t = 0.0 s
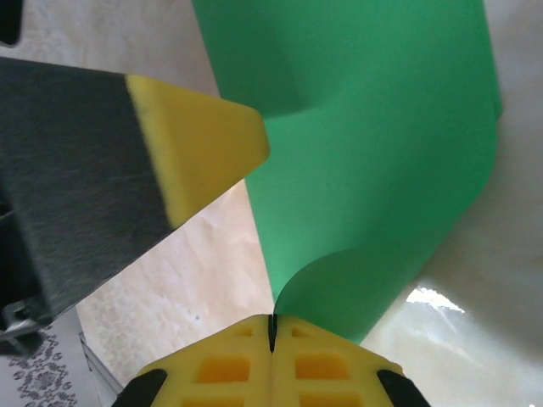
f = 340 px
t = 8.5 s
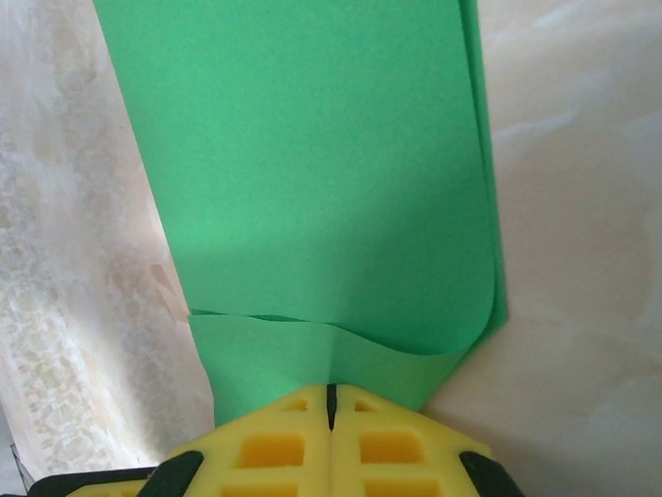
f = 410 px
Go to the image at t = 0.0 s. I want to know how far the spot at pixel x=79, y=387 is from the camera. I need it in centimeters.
I'd estimate 60.7 cm.
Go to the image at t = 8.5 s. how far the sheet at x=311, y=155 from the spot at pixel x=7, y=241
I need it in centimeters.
The distance is about 28.2 cm.
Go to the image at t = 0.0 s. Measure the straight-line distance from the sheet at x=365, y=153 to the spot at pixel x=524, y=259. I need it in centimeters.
approx 4.8 cm
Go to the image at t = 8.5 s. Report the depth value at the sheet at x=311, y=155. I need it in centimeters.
I'd say 8.1 cm.
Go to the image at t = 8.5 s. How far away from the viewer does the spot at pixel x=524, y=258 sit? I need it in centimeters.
Approximately 6.1 cm.
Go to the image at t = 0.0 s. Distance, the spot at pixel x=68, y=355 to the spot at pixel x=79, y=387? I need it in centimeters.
Roughly 6.6 cm in a straight line.
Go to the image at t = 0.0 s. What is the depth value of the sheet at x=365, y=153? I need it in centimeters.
The sheet at x=365, y=153 sits about 9.9 cm away.
